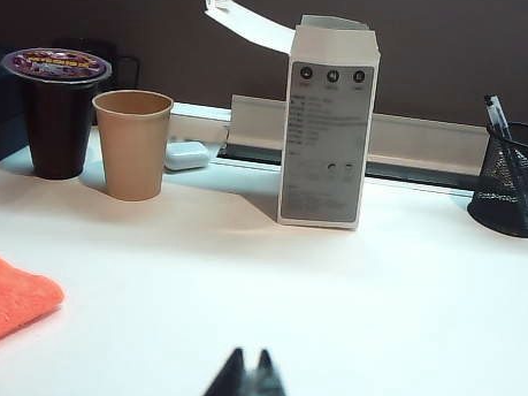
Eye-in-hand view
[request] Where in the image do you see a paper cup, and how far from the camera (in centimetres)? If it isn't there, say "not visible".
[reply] column 132, row 143, 48.6 centimetres
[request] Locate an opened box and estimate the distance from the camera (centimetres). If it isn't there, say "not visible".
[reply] column 324, row 123, 46.6 centimetres
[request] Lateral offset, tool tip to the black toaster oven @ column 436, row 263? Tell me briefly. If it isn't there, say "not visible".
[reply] not visible
